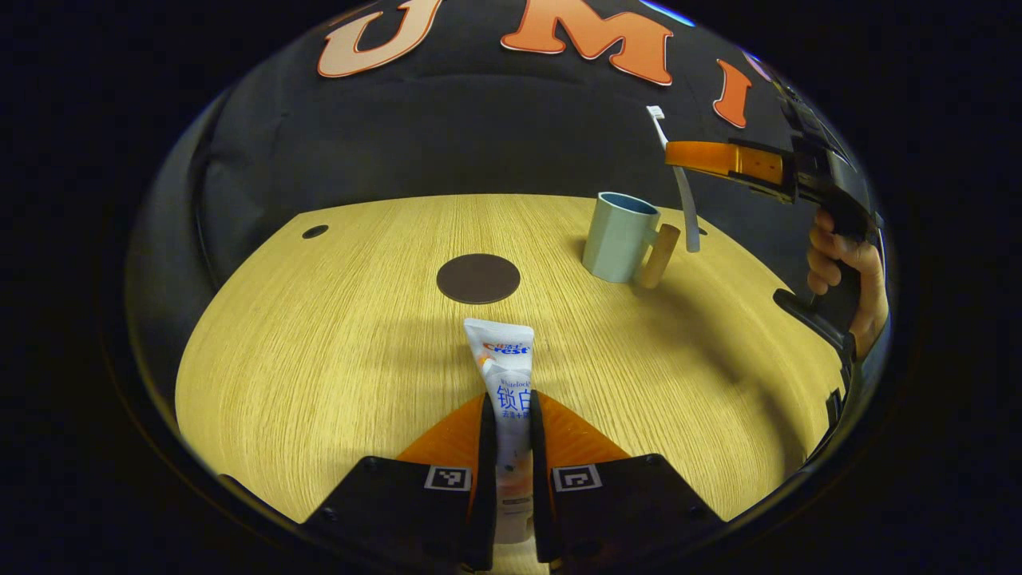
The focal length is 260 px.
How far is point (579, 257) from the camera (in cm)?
35.1
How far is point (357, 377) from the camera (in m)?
0.184
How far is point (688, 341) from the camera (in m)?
0.235
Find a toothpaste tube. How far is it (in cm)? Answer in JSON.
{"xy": [498, 340], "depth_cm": 15.1}
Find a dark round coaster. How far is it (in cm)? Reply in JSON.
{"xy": [477, 278], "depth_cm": 29.7}
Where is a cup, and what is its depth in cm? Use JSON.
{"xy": [626, 216], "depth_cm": 24.8}
